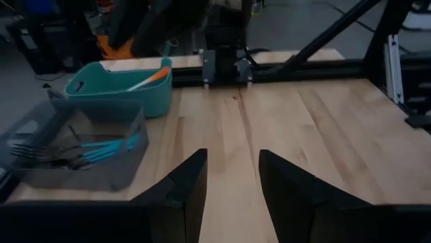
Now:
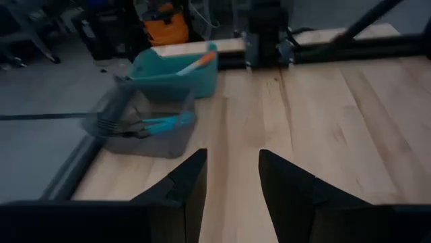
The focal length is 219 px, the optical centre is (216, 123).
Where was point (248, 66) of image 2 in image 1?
[206, 84]
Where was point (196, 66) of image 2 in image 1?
[148, 82]
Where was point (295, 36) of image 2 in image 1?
[252, 55]
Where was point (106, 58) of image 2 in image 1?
[50, 72]
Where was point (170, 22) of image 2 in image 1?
[126, 38]
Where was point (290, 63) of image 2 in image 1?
[249, 81]
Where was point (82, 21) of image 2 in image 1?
[21, 30]
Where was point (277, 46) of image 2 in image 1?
[235, 64]
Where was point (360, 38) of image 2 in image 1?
[311, 60]
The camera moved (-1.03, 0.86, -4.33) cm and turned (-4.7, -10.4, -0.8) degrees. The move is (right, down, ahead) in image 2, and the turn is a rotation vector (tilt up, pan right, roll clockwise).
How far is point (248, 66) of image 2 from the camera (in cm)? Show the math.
In image 1: (206, 84)
Lens distortion: small
With the camera's turn undone = (206, 84) rotated by (4.7, 10.4, 0.8) degrees = (247, 65)
Disparity in x = 247 - 248 = -1 px, too small to triangulate
Estimated depth: about 56.8 cm
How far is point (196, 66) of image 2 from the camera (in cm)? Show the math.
In image 1: (148, 82)
Lens distortion: small
With the camera's turn undone = (148, 82) rotated by (4.7, 10.4, 0.8) degrees = (190, 64)
Disparity in x = 190 - 196 = -6 px, too small to triangulate
Estimated depth: about 54.3 cm
